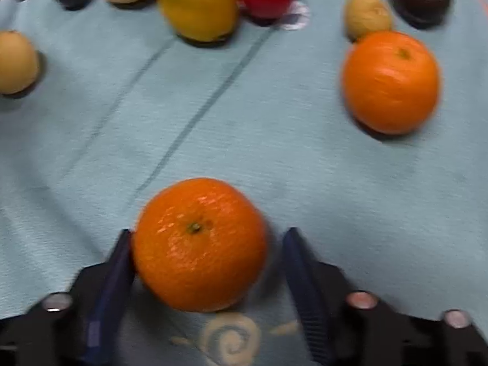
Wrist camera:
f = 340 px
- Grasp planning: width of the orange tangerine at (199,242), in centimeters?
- 4.2 cm
